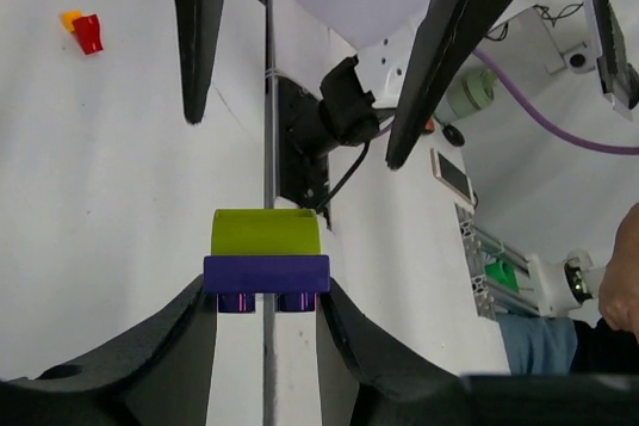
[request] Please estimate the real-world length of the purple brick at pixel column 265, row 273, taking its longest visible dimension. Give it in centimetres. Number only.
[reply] 3.1
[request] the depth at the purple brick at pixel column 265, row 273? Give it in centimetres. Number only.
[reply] 11.7
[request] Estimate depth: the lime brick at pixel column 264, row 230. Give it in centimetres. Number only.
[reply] 13.1
